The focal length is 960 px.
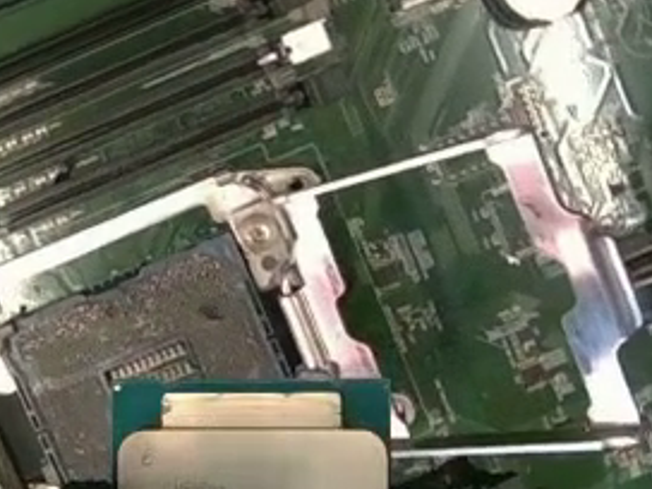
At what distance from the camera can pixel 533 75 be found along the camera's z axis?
0.218 m

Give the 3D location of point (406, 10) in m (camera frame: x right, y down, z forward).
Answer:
(0.018, -0.052, 0.212)

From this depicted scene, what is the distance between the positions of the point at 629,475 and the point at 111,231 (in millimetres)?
131

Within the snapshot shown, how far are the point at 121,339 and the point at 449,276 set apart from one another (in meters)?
0.075

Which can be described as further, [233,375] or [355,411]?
[233,375]

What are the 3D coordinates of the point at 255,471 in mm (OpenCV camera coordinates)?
(-11, 35, 153)

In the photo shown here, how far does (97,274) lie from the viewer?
0.692 ft

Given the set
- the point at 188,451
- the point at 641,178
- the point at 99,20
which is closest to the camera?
the point at 188,451

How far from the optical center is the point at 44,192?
0.206 meters

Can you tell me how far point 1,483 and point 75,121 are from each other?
82 mm

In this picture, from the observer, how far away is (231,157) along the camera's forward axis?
21.1cm

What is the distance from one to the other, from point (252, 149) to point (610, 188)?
0.264 ft

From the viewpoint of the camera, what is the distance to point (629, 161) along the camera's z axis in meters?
0.223

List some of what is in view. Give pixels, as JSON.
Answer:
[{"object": "cpu cover", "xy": [588, 291]}]

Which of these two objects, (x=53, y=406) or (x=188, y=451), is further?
(x=53, y=406)

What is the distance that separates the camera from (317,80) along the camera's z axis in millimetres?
194

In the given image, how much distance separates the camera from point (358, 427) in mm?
156

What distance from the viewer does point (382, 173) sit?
21.7 cm
